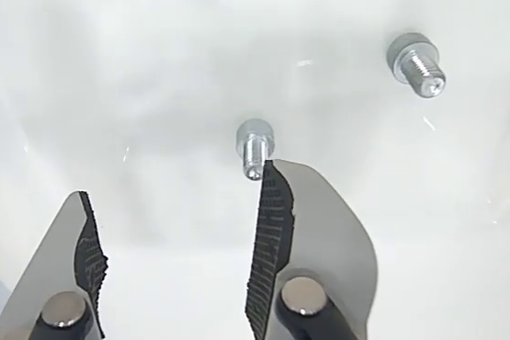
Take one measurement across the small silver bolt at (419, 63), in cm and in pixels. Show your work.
Actual size ≈ 1.3 cm
Edge pixels: (401, 82), (436, 47)
Size in pixels = √((436 − 401)² + (82 − 47)²) = 49 px
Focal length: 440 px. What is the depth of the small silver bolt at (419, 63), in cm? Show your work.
Depth = focal length × actual size / size in pixels = 440 × 1.3 / 49 = 11.7 cm
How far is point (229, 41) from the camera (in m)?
0.126
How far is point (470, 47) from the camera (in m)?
0.119
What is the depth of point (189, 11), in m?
0.122
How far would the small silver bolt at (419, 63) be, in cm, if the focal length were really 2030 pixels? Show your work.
Depth = focal length × actual size / size in pixels = 2030 × 1.3 / 49 = 53.9 cm
